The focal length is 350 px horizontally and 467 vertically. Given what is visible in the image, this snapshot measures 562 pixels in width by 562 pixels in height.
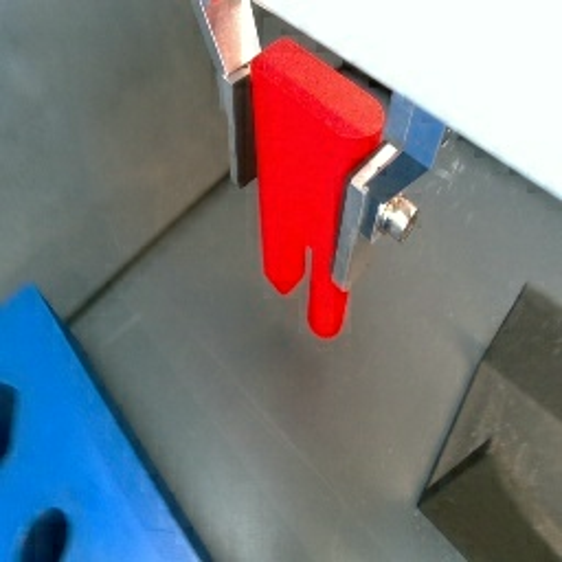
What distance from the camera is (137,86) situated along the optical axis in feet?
0.78

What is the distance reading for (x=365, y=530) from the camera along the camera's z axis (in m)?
0.17

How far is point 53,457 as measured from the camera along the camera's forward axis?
0.14 meters

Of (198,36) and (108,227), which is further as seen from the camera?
(198,36)

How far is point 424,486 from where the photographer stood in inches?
7.03

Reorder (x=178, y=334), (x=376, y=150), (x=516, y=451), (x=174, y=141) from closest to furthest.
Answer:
(x=376, y=150), (x=516, y=451), (x=178, y=334), (x=174, y=141)

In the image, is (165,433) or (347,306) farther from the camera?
(347,306)

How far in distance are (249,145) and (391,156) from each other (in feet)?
0.23

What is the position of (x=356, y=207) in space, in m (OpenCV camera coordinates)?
(0.026, -0.018, 0.108)

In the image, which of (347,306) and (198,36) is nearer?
(347,306)

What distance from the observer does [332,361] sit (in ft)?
0.69

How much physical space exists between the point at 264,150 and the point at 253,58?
0.089 feet

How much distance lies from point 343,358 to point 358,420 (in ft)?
0.10

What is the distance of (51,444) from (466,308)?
0.780ft

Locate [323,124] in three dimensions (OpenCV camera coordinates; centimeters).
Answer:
(1.6, -3.9, 11.3)

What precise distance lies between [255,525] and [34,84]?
0.755 ft

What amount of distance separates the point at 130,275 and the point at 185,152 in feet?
0.26

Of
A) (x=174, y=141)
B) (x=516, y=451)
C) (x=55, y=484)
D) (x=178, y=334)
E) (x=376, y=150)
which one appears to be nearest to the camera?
(x=376, y=150)

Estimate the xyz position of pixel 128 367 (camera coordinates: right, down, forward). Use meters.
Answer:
(-0.091, 0.039, 0.212)

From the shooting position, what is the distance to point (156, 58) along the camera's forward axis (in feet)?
0.80

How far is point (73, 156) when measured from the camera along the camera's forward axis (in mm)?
218

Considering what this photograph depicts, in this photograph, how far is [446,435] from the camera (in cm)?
19.0

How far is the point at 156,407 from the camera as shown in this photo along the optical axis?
0.659ft
